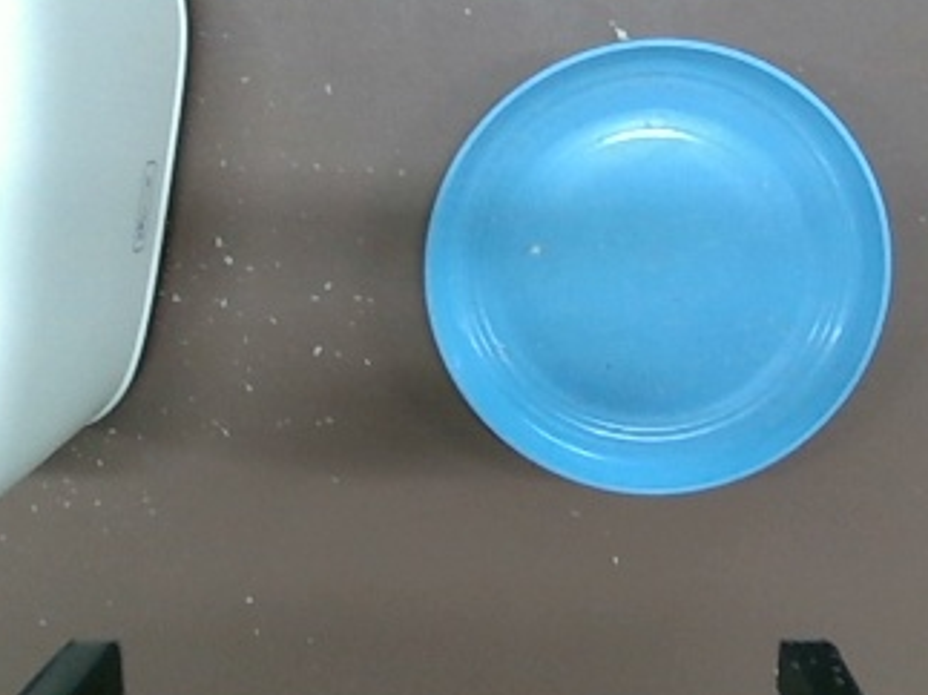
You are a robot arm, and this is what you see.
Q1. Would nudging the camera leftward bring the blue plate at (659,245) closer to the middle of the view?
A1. no

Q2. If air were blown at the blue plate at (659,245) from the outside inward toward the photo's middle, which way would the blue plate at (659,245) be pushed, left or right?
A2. left

